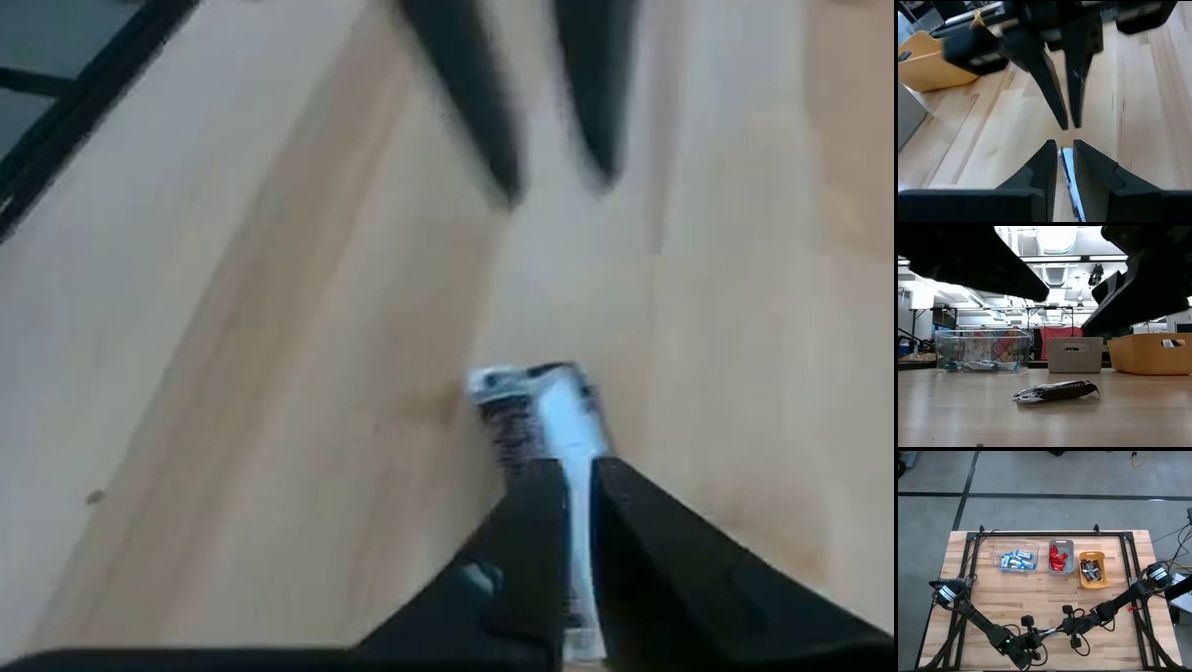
What forward distance along the gripper's pointing direction separates the fingertips from the bar near 532,425?
Options: 5.4cm | 2.7cm
5.4cm
What side-to-side motion aligns the claw with the bar near 532,425?
0.8cm to the left.
